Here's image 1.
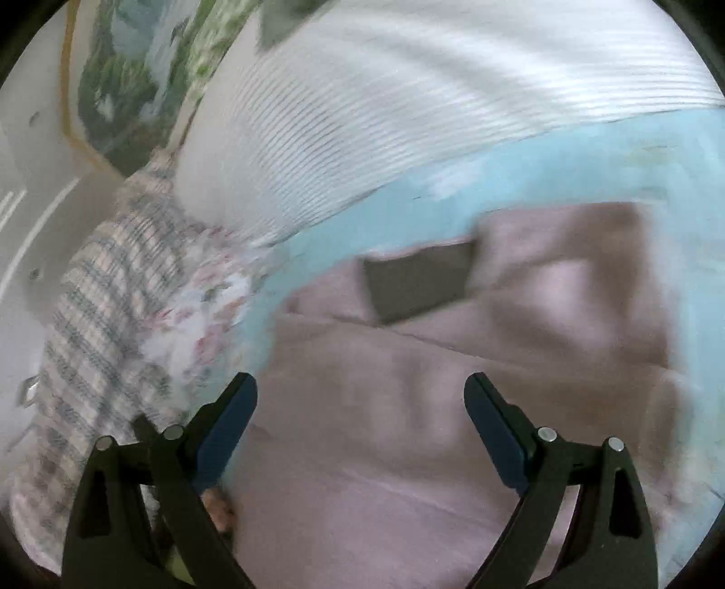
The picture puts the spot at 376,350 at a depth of 24.9 cm.
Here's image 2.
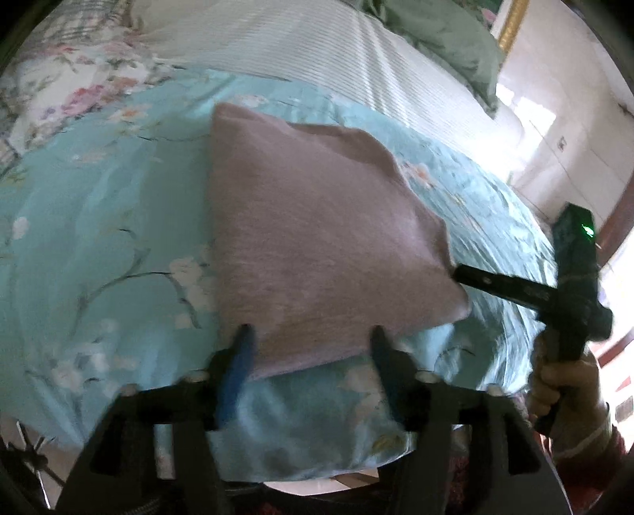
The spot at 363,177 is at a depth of 23.6 cm.
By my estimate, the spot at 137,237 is 14.8 cm from the camera.
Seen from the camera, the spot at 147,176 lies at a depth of 19.1 cm.
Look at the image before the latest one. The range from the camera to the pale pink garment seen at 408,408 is 19.9 cm.
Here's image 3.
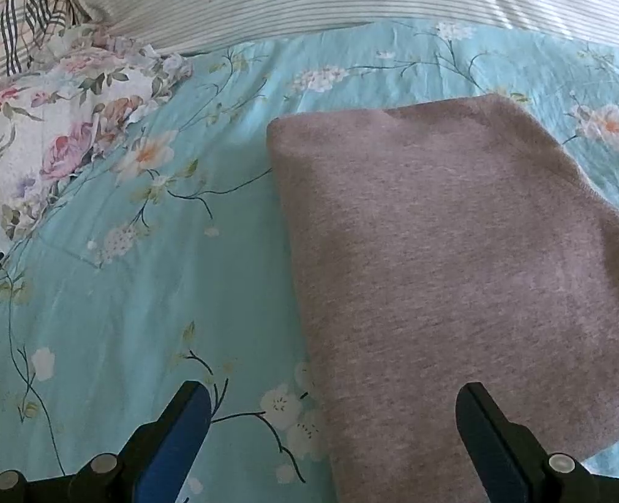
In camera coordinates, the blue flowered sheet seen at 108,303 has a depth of 26.6 cm.
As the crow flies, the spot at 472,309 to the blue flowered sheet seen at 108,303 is 25.7 cm.
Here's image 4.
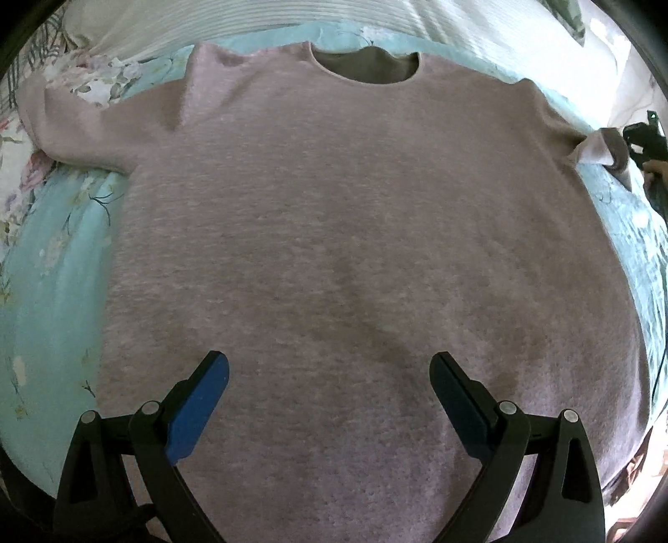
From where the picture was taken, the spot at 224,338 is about 13.5 cm away.
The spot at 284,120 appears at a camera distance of 21.8 cm.
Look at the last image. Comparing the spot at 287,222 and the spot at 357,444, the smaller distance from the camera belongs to the spot at 357,444.
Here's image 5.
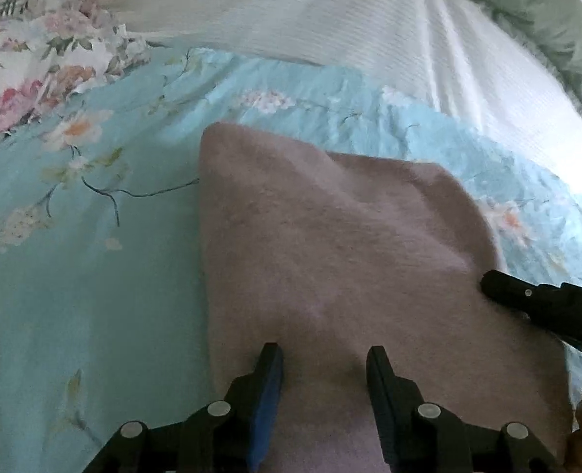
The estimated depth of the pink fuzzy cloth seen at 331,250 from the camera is 15.3 cm.
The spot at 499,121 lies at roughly 48.1 cm from the camera.
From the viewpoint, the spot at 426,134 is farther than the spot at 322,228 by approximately 24.8 cm.
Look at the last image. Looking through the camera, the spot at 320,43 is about 42.3 cm away.
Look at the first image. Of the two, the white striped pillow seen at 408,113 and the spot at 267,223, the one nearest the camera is the white striped pillow seen at 408,113.
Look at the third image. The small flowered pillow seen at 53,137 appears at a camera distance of 39.8 cm.
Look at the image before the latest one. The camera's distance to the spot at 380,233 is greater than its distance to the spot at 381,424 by 5.0 cm.
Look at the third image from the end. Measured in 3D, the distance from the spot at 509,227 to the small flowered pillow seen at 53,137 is 51.7 cm.
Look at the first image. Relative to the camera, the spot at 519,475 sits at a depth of 6.0 cm.
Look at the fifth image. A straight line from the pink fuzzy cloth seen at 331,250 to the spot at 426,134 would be 35.7 cm long.
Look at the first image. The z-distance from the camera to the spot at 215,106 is 32.5 cm.
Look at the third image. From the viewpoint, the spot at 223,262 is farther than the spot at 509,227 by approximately 7.4 cm.
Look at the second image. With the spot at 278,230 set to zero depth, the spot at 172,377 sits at -4.7 cm.
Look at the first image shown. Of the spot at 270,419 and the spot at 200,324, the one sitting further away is the spot at 200,324.
